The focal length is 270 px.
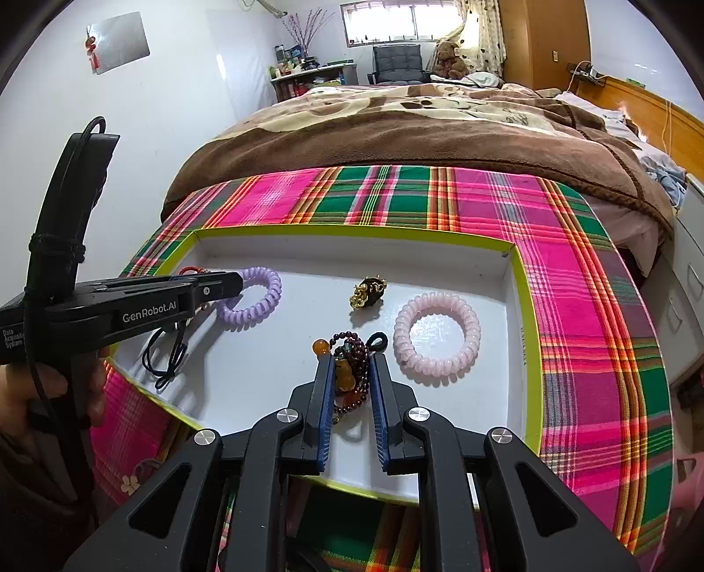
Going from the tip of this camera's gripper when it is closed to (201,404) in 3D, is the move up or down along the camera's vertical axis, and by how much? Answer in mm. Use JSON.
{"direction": "down", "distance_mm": 33}

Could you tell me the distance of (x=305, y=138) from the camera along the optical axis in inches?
24.96

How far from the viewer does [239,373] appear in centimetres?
15.6

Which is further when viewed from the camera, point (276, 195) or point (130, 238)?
point (130, 238)

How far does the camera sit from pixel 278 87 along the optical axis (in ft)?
6.521

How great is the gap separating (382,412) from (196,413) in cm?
12.8

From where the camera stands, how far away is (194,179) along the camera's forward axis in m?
0.670

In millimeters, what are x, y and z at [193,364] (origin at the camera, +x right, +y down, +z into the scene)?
(-111, 49, 165)

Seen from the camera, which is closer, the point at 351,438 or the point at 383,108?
the point at 351,438

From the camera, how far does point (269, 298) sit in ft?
0.606

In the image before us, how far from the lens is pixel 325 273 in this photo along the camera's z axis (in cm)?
20.1

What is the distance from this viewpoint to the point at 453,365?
13.3 centimetres

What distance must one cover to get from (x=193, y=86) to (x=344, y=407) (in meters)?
2.058

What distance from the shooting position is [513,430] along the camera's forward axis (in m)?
0.100

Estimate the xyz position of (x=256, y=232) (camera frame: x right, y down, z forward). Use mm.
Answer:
(-77, -52, 212)

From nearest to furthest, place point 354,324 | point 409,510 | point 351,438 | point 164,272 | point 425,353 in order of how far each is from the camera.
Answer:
point 409,510 → point 351,438 → point 425,353 → point 354,324 → point 164,272

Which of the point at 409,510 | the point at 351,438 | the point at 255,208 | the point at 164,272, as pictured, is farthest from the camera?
the point at 255,208

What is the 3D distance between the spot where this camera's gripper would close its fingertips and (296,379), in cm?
3.9

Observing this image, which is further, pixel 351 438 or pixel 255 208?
pixel 255 208

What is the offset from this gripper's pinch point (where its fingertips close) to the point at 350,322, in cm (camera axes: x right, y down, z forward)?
(-0.1, -1.9, 4.0)

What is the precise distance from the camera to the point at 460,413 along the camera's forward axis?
120 millimetres

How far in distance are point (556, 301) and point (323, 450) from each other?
0.181 meters

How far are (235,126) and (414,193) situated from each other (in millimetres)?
909

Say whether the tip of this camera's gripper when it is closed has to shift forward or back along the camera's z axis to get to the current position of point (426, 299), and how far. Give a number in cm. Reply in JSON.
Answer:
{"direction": "forward", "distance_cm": 3.2}

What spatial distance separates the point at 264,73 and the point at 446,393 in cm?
278.5

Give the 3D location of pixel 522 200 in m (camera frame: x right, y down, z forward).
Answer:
(0.186, -0.102, 0.235)

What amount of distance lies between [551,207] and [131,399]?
437mm
